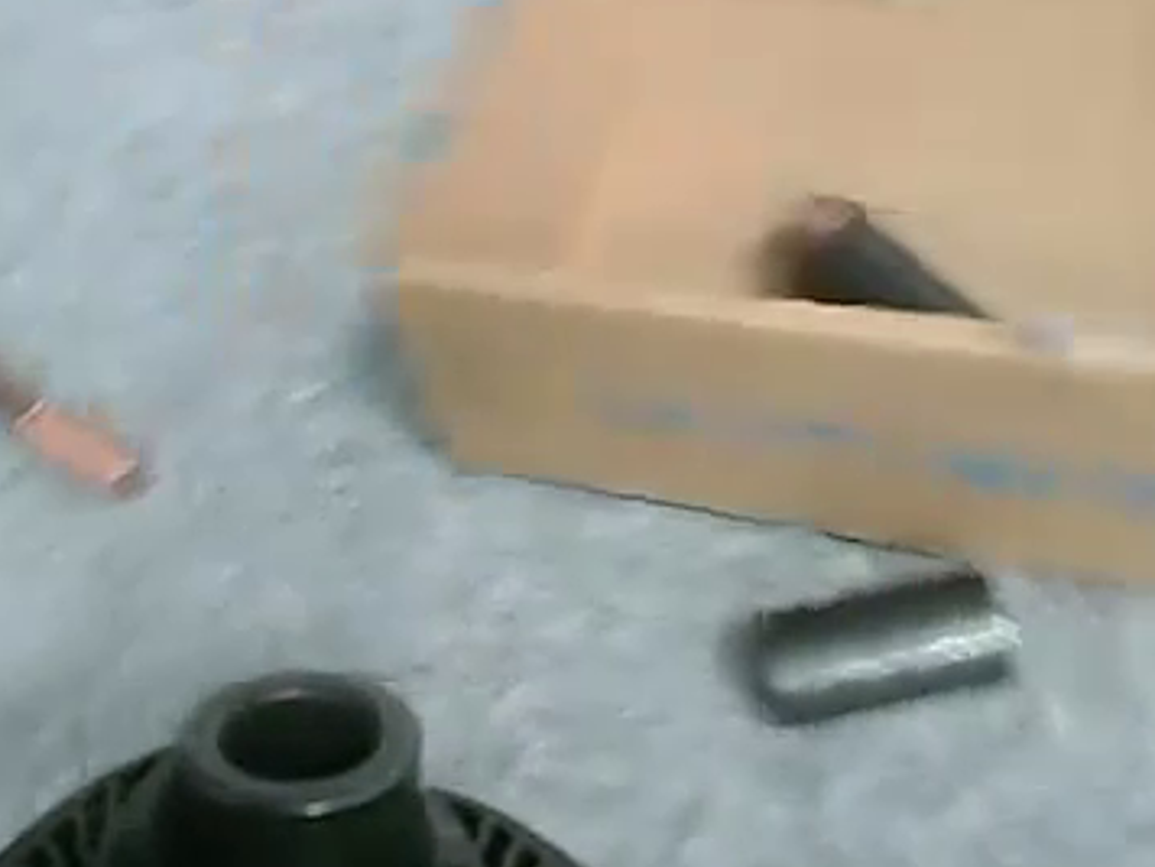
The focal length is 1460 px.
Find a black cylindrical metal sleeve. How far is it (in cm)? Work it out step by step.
Position in the image: (900, 641)
Opposite edges: (749, 675), (1009, 619)
Size in pixels = √((1009 - 749)² + (675 - 619)²) = 266 px
Actual size ≈ 3.8 cm
Distance from the camera = focal length · actual size / size in pixels = 1460 · 3.8 / 266 = 20.9 cm
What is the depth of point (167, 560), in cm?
29.1
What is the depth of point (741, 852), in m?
0.221
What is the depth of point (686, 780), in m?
0.230
